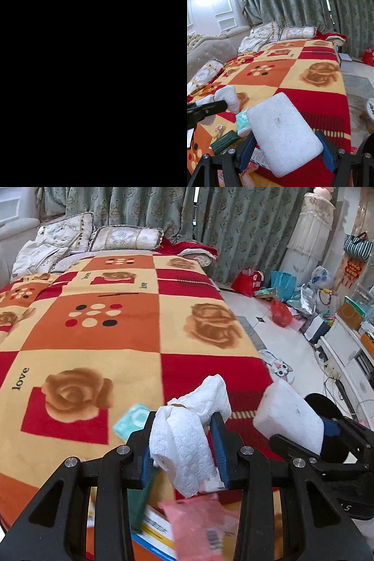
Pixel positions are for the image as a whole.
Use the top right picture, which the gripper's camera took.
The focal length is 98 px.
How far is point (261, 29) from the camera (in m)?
1.504
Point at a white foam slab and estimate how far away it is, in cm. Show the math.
Location: (284, 133)
Endpoints: (259, 148), (302, 116)
Span in the image = sqrt((302 - 259)^2 + (148 - 116)^2) = 54 px
True span ≈ 5.5 cm
Depth = focal length * true span / span in the image = 98 * 5.5 / 54 = 10.0 cm
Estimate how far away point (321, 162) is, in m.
0.159
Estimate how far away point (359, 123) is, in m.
0.649
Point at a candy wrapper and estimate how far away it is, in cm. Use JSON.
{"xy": [218, 131], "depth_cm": 24.5}
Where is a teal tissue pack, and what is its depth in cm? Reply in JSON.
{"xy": [242, 121], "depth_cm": 23.0}
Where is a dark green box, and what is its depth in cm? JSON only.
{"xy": [225, 142], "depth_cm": 19.7}
